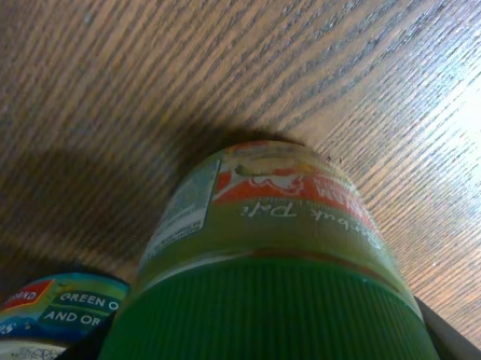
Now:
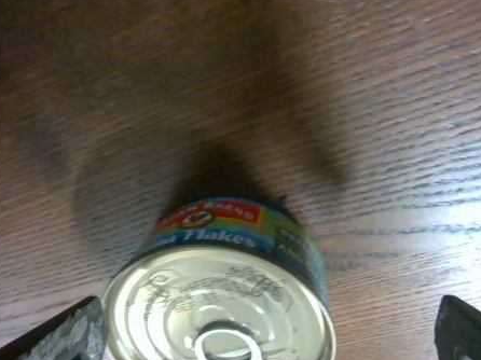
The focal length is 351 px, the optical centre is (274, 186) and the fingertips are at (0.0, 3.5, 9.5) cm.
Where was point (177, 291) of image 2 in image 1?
out of view
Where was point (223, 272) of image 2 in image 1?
out of view
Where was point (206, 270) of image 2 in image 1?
out of view
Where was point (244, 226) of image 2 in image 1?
[18, 311]
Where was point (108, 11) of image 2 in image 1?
out of view
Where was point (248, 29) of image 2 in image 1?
out of view
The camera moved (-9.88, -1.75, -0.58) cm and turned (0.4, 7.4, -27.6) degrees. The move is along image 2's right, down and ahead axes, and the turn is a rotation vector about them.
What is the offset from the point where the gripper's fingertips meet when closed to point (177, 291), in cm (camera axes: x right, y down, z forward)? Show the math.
In image 1: out of view, so can't triangulate
Estimated depth ≈ 10.5 cm
Right of the camera = (x - centre x) · depth / focal length = (177 - 274) · 10.5 / 351 = -2.9 cm
Down from the camera = (y - centre y) · depth / focal length = (291 - 186) · 10.5 / 351 = 3.1 cm
From the fingertips = (right, down, depth) - fingertips = (-2.9, 3.1, 10.5) - (0.0, 3.5, 9.5) = (-2.9, -0.4, 1.0) cm
Would closing now pinch that exact spot? maybe
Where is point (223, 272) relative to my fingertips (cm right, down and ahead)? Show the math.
In image 1: out of view, so can't triangulate
Estimated depth ≈ 10.1 cm
Right of the camera = (x - centre x) · depth / focal length = (223 - 274) · 10.1 / 351 = -1.5 cm
Down from the camera = (y - centre y) · depth / focal length = (272 - 186) · 10.1 / 351 = 2.5 cm
From the fingertips = (right, down, depth) - fingertips = (-1.5, 2.5, 10.1) - (0.0, 3.5, 9.5) = (-1.5, -1.0, 0.6) cm
Would closing now pinch that exact spot? maybe
